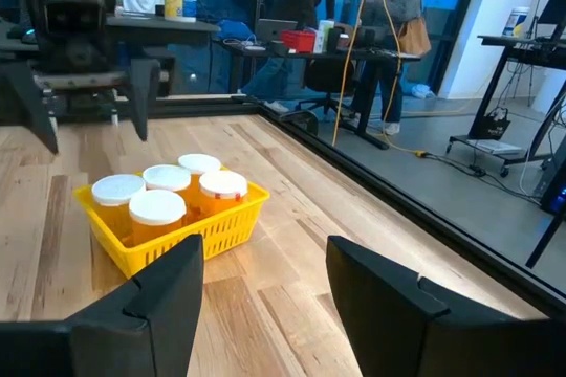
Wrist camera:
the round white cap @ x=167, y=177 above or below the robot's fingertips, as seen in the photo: above
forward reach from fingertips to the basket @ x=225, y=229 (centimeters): 18
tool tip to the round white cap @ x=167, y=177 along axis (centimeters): 20
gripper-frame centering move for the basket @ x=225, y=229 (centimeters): left: 2; down: 9
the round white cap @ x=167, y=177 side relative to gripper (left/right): left
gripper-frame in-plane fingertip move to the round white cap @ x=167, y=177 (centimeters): left: 8; down: 4
